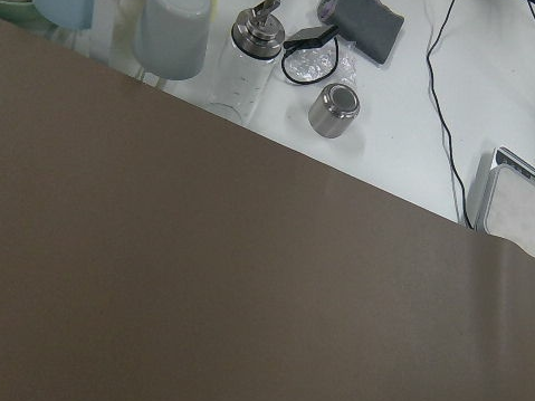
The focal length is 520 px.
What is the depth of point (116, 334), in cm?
41.0
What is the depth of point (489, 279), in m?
0.60
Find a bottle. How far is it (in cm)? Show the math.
Pixel: (251, 53)
Endpoints: (226, 45), (275, 64)
Apparent size = √((275 - 226)² + (64 - 45)²) = 53 px
Physical size ≈ 5.1 cm
Depth = focal length · physical size / apparent size = 520 · 5.1 / 53 = 50.0 cm
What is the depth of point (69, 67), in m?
0.47
